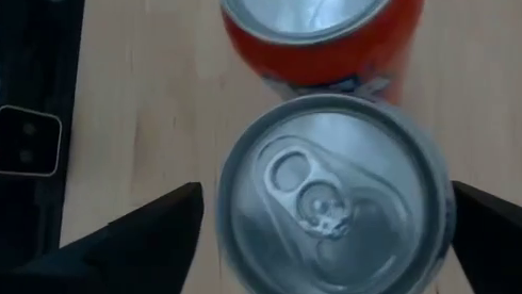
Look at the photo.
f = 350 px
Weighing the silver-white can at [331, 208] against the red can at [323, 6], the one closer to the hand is the silver-white can.
